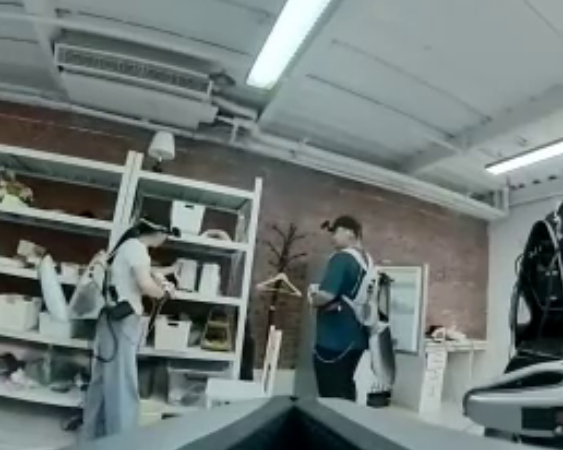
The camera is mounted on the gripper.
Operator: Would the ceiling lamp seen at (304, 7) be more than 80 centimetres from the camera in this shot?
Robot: Yep
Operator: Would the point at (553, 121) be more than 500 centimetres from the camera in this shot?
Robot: Nope
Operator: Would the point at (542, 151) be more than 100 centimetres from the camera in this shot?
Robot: Yep
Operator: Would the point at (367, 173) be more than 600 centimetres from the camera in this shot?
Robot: Nope
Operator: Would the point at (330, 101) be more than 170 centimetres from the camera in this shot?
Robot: Yep
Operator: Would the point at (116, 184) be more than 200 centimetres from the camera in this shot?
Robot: Yep
